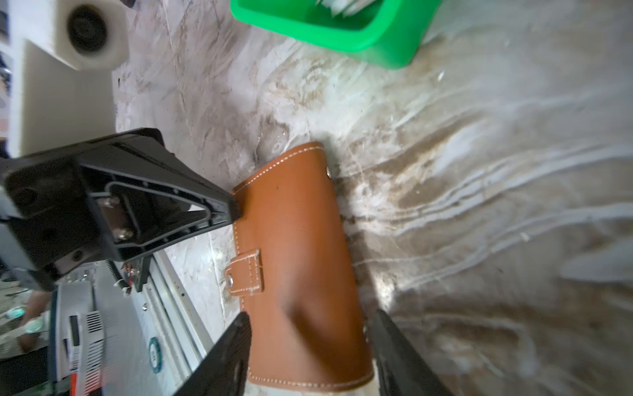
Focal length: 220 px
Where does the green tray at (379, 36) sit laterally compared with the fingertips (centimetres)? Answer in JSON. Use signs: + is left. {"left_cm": -1.9}
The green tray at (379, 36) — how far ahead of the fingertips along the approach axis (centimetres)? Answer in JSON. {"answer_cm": 1.3}
